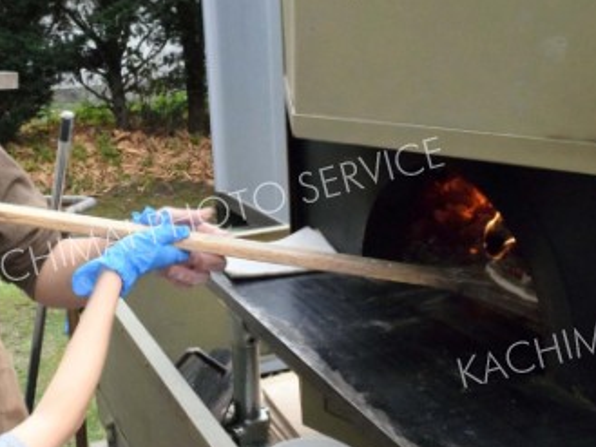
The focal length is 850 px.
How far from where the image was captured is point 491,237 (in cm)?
174

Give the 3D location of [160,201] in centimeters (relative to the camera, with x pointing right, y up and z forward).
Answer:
(-125, 20, 758)

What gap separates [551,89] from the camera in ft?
3.66

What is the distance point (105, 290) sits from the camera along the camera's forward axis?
4.37 feet

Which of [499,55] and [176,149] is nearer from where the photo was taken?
[499,55]

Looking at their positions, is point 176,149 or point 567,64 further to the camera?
point 176,149

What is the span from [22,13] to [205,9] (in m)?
3.76

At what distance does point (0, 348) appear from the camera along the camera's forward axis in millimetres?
1754

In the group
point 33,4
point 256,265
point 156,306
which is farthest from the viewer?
point 33,4

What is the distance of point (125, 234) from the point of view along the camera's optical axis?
1.48 metres

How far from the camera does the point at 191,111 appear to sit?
9.19 meters

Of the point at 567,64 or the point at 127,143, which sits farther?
the point at 127,143

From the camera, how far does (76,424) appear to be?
46.6 inches

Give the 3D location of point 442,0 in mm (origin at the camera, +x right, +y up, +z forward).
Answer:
(202, 314, 1225)

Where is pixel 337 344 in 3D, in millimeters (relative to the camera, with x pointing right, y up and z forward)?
(72, -223, 1565)

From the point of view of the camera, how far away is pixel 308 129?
60.0 inches

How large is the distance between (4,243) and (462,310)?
92 cm

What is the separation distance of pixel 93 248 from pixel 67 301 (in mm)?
118

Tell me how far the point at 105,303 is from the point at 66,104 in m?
8.37

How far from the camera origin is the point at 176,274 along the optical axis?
1693 mm

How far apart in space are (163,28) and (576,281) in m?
8.07

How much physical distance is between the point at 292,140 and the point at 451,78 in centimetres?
80

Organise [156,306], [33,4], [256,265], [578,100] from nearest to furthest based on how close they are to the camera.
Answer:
[578,100]
[256,265]
[156,306]
[33,4]
